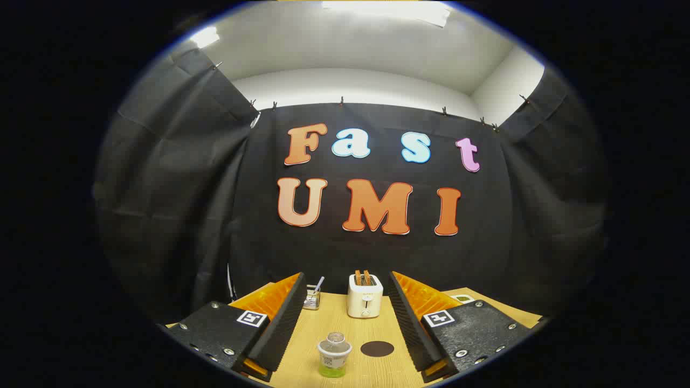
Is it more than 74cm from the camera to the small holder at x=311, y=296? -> no
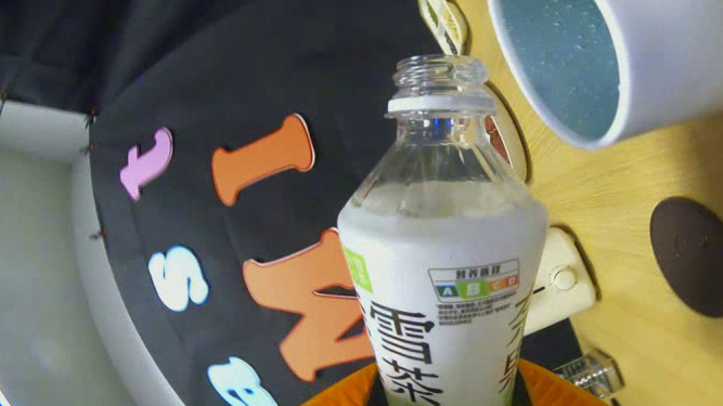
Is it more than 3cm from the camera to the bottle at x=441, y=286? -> yes
